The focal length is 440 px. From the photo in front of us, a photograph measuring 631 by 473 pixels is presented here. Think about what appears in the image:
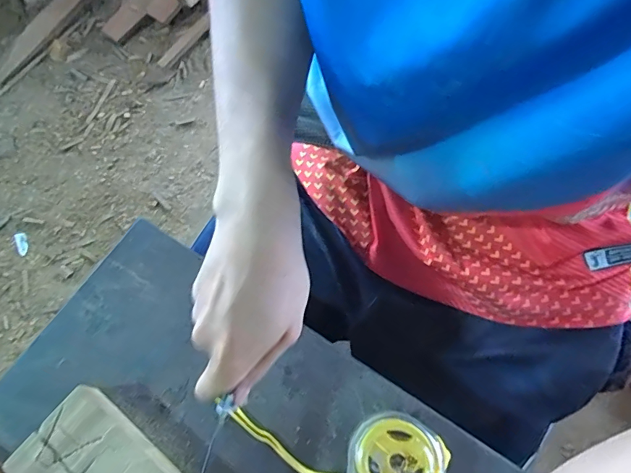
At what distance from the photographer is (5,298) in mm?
1091

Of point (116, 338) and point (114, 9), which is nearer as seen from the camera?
point (116, 338)

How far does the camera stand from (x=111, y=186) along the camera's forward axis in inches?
48.30

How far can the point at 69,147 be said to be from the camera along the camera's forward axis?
1.267 metres

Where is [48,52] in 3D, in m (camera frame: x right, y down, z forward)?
(-0.901, -0.623, 1.395)

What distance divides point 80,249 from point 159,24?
814mm

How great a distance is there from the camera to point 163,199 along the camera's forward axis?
1.214 metres

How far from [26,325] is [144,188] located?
1.564ft

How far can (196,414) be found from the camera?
1.128ft

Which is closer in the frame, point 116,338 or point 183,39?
point 116,338

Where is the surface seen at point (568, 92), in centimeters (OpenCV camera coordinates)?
(11.3, -6.5, 20.8)

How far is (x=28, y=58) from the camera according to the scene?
136.7 centimetres

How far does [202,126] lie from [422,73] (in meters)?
1.212

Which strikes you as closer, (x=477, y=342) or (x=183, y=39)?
(x=477, y=342)

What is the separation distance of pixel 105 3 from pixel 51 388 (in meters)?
1.536

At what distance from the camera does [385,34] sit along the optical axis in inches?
8.69

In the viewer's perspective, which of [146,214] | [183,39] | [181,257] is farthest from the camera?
[183,39]

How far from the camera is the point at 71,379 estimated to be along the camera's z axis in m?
0.340

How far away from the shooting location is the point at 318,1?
0.772 ft

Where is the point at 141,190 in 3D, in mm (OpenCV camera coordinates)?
(-507, -134, 1226)

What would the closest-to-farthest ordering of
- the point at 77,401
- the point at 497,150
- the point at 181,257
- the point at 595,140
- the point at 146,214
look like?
the point at 595,140 < the point at 497,150 < the point at 77,401 < the point at 181,257 < the point at 146,214

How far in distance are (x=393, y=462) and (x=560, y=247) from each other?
220 millimetres

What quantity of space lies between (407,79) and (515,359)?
296 mm
